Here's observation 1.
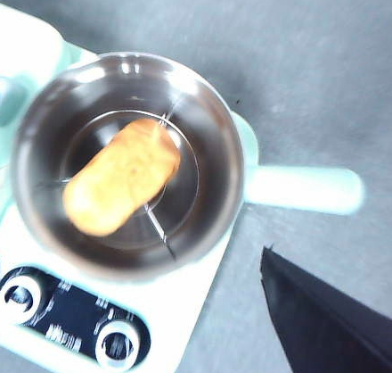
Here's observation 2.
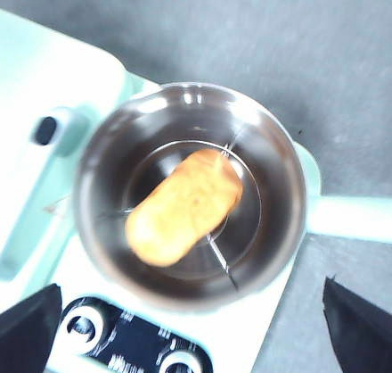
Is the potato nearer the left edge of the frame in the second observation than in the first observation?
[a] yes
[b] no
b
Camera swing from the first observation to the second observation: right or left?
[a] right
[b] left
b
